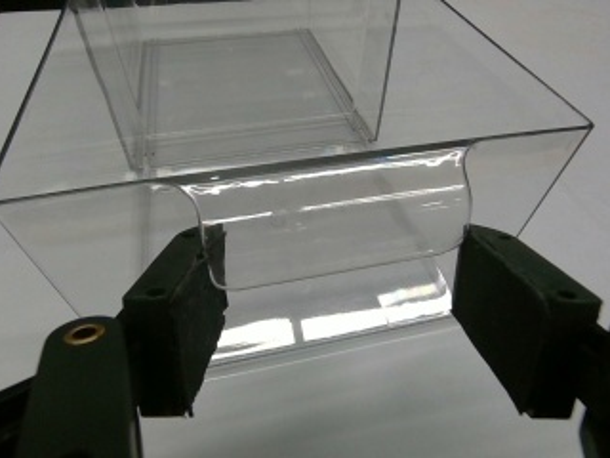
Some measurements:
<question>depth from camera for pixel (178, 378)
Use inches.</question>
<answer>About 2.8 inches.</answer>
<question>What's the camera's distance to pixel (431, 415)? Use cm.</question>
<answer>It's roughly 15.3 centimetres from the lens.</answer>
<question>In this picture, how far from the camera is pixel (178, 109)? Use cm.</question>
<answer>It's roughly 29.1 centimetres from the lens.</answer>
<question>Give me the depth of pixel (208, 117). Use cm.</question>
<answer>Approximately 28.7 centimetres.</answer>
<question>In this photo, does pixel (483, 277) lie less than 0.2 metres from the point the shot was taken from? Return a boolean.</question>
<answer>True</answer>
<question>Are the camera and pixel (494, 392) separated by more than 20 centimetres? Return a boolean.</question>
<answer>False</answer>
